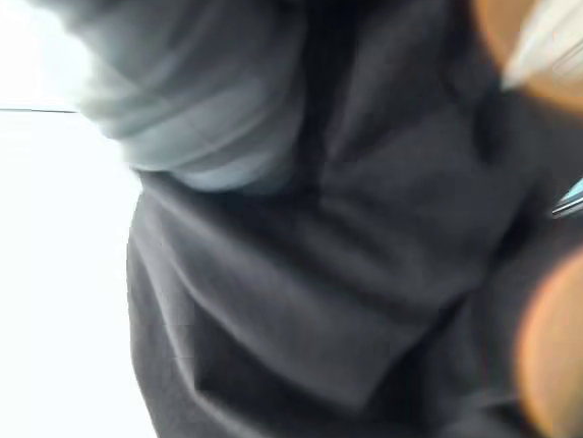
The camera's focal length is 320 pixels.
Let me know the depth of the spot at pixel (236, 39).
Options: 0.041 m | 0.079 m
0.079 m
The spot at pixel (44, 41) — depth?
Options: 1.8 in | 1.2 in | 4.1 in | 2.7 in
2.7 in
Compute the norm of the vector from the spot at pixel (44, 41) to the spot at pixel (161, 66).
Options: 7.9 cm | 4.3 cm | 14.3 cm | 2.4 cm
2.4 cm
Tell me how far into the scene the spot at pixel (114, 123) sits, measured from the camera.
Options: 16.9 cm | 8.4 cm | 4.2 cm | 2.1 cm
8.4 cm
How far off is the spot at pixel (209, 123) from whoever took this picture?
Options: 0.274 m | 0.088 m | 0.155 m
0.088 m
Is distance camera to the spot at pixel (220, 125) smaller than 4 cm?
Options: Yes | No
No
